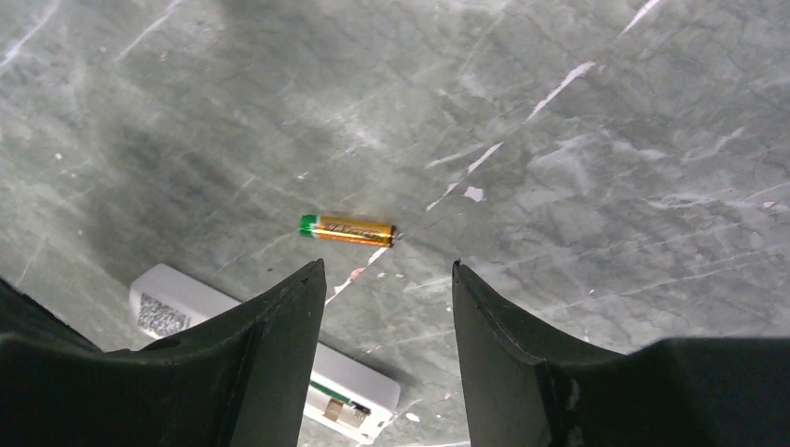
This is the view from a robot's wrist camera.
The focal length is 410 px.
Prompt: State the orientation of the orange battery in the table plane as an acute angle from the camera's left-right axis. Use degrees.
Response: ~0 degrees

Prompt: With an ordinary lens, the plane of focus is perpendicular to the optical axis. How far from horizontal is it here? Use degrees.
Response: ~29 degrees

